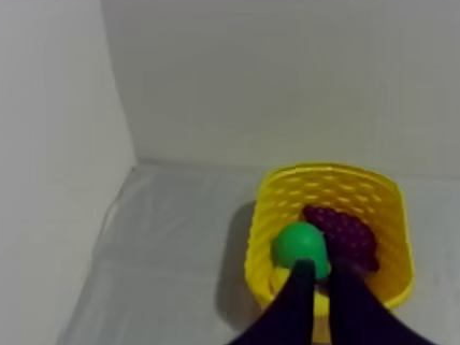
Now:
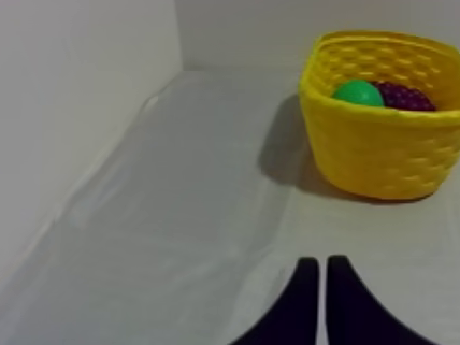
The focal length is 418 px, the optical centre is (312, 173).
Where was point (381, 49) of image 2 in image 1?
[325, 177]
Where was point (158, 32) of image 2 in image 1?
[108, 141]
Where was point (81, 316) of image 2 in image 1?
out of view
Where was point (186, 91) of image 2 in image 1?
[142, 196]
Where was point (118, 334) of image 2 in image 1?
out of view
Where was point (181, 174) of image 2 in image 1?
[151, 313]
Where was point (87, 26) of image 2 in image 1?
[42, 182]
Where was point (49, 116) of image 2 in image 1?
[28, 282]
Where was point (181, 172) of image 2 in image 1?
[150, 310]
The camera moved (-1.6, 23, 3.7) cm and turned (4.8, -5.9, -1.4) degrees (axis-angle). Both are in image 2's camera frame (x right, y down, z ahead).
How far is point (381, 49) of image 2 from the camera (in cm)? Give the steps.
In image 1: (325, 177)
Lens distortion: too large to triangulate
Depth: about 55.9 cm
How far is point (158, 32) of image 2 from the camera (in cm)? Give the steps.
In image 1: (108, 141)
Lens distortion: too large to triangulate
Depth: about 63.6 cm
